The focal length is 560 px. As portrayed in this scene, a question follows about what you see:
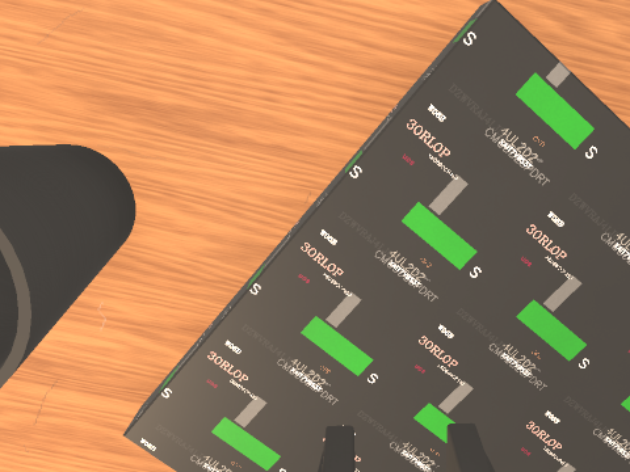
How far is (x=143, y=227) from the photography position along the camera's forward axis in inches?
8.92

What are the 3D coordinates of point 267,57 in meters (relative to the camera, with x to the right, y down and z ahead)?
(-0.017, -0.065, 0.205)

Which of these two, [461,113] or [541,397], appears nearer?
[461,113]

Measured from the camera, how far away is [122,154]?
0.219 meters

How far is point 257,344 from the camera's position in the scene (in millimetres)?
213

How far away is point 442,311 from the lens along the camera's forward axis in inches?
8.05

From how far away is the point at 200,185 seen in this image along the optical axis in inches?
8.67

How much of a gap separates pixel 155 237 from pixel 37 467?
126 mm

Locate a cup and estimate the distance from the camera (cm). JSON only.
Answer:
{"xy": [40, 240], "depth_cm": 14.4}

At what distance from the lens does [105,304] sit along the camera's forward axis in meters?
0.237

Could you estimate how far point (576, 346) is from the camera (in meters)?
0.205

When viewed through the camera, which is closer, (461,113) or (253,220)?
(461,113)

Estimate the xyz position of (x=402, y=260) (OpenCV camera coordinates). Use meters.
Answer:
(0.031, 0.009, 0.200)

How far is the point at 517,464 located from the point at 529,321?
62mm

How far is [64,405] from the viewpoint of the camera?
0.252m

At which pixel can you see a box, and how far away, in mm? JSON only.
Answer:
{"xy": [487, 298], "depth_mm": 202}

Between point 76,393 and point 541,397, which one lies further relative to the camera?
point 76,393

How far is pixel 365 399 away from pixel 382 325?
32 mm

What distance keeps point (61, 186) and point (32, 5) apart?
0.081 metres
